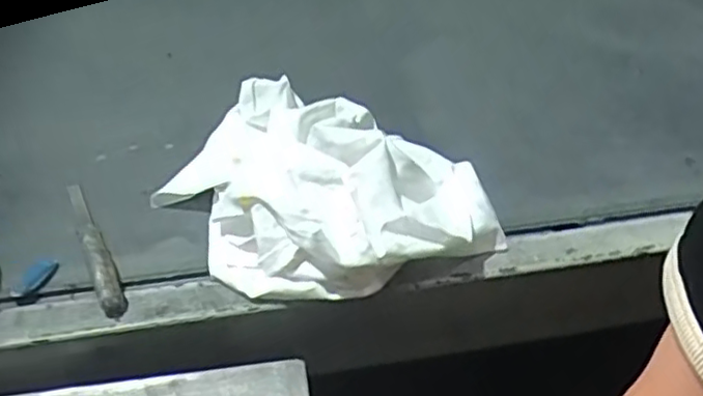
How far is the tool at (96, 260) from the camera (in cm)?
53.6
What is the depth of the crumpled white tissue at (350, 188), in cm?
55.0
